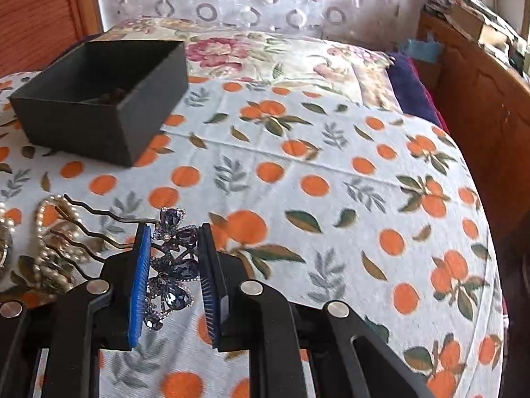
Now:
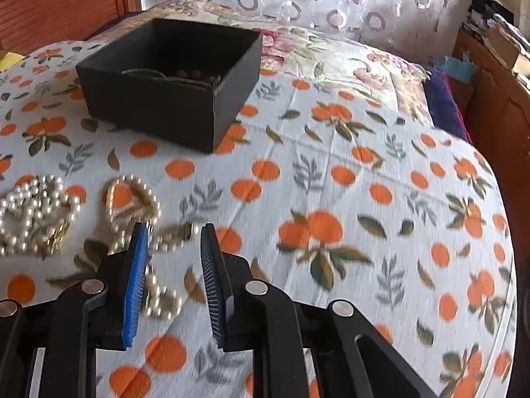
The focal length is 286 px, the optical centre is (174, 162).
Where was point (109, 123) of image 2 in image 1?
[45, 148]
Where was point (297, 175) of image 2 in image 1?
[218, 178]
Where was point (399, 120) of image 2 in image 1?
[340, 107]
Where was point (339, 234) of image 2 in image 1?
[263, 232]
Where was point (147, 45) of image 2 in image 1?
[80, 69]
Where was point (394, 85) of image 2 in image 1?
[356, 76]
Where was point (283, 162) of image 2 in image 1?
[204, 166]
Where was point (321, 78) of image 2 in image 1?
[280, 78]
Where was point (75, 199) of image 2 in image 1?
[9, 221]
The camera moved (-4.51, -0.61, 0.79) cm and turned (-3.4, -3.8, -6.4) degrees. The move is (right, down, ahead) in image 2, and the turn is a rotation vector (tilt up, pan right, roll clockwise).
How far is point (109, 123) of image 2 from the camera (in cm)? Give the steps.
Match in image 1: (45, 148)
Lens distortion: too large to triangulate
Depth by eye ≈ 25.4 cm
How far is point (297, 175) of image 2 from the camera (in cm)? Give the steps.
Match in image 1: (218, 178)
Lens distortion: too large to triangulate
Depth by eye ≈ 19.5 cm
